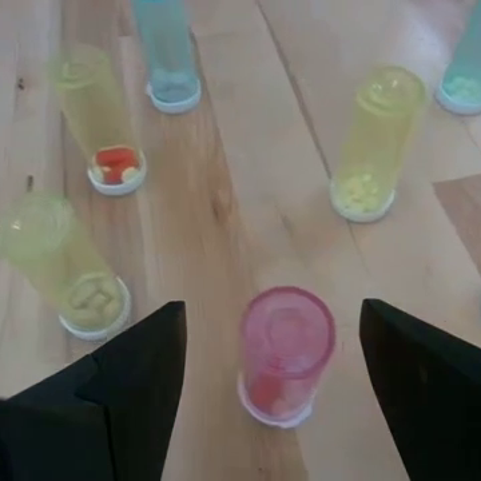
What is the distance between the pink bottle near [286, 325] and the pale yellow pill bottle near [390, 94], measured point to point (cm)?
Somewhere around 8.8 cm.
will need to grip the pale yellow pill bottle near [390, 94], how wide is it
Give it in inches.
Roughly 0.8 in.
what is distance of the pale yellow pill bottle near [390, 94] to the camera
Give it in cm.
The camera is 14.1 cm from the pale yellow pill bottle near [390, 94].
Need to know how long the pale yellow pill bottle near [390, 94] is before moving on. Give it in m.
My estimate is 0.062 m.
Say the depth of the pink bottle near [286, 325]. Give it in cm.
10.1 cm.
